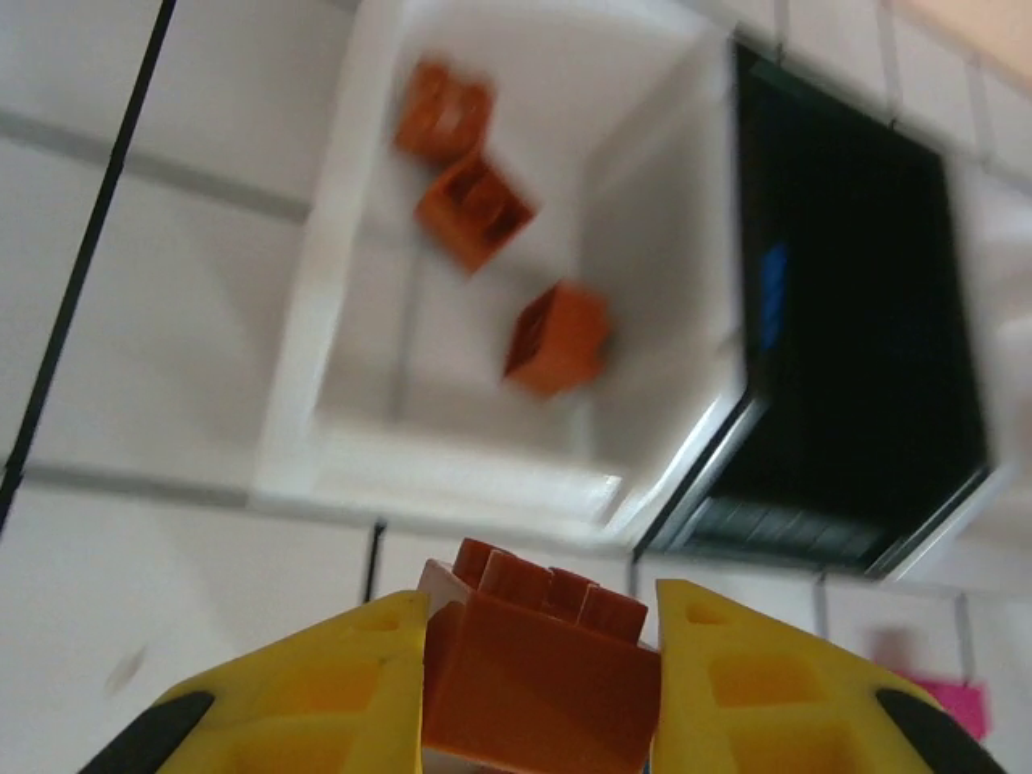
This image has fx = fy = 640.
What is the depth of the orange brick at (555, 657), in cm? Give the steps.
Actual size ≈ 2.7 cm
Opposite edges: (424, 657), (658, 657)
Size in pixels = 658 - 424 = 234 px
Depth = focal length · actual size / size in pixels = 640 · 2.7 / 234 = 7.4 cm
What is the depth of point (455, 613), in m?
0.079
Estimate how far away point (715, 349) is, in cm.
18.3
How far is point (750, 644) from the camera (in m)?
0.073
